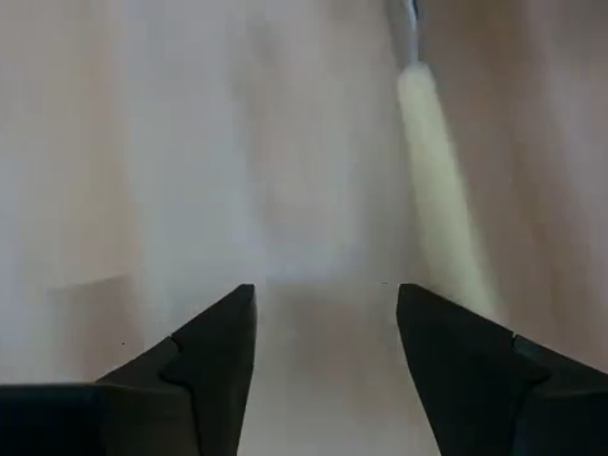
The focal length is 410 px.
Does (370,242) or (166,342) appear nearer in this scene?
(166,342)

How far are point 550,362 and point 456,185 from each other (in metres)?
0.059

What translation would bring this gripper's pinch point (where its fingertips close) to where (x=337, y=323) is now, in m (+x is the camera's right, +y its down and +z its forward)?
(0.003, 0.007, 0.008)

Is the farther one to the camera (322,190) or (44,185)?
(44,185)

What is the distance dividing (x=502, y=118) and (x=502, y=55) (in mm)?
18

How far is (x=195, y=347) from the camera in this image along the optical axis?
69 mm

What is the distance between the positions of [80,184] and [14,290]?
0.046 m

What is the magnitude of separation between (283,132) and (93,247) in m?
0.075

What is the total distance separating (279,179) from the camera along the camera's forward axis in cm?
12.5

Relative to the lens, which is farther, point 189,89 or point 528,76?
point 189,89

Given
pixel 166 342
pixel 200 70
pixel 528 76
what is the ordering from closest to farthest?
pixel 166 342
pixel 528 76
pixel 200 70

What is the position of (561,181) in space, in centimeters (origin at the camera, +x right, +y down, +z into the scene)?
(6.7, -1.2, 10.9)

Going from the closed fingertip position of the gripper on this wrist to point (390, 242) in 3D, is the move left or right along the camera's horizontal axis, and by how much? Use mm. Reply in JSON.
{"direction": "right", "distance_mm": 18}

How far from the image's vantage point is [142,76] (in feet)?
0.451

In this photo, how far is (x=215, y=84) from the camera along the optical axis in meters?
0.132

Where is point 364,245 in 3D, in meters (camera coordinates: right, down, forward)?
(0.017, 0.005, 0.118)

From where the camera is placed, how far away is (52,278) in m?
0.139

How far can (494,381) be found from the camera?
0.217 feet

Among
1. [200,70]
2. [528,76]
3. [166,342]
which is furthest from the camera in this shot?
[200,70]

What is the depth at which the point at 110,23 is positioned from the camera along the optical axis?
14.2 centimetres

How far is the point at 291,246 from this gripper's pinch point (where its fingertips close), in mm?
22

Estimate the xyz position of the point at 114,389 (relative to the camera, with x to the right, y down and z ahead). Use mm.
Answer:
(-17, 15, 36)

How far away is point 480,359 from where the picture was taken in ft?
0.229

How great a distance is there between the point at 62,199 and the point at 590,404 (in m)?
0.153

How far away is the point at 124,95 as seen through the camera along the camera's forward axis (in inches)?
5.45

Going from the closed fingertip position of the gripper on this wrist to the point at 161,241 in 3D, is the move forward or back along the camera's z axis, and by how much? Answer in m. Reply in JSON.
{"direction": "forward", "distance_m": 0.022}

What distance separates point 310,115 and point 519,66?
59mm
